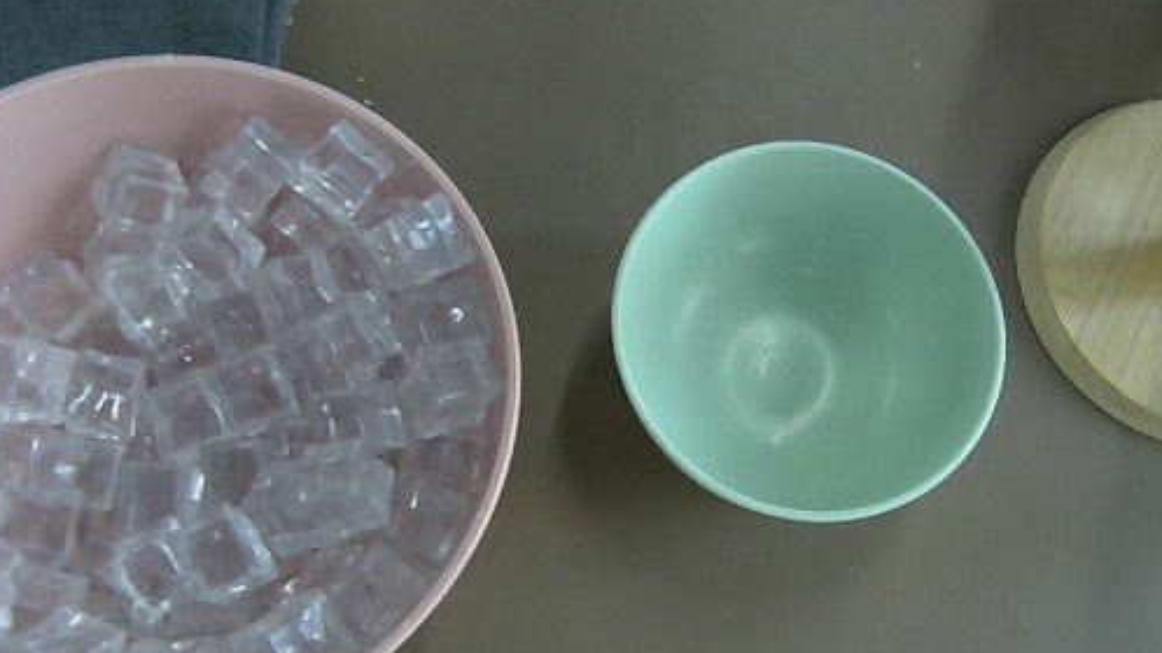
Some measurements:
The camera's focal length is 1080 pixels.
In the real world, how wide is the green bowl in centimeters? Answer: approx. 13.3 centimeters
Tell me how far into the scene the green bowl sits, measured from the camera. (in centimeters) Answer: approx. 40.6 centimeters
